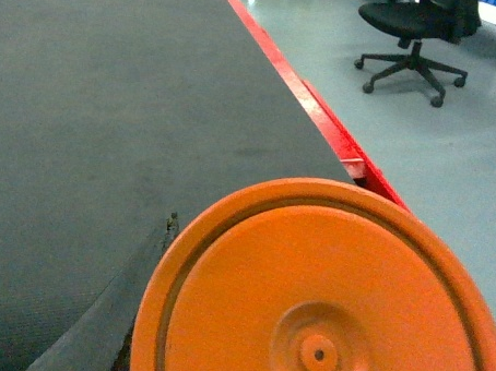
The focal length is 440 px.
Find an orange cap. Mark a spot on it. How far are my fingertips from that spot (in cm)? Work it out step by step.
Where the fingertips would meet: pixel (257, 230), depth ≈ 10.1 cm
Orange cap: pixel (319, 296), depth ≈ 7.2 cm
Ahead = object depth − fingertip depth = 7.2 − 10.1 = -2.9 cm
Right of the fingertips ≈ 0.8 cm
Down from the fingertips ≈ 0.4 cm
Total distance = √(ahead² + right² + down²) = √((-2.9)² + 0.8² + 0.4²) = 3.0 cm
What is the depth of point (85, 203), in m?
0.443
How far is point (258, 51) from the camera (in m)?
0.829
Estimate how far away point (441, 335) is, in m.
0.066
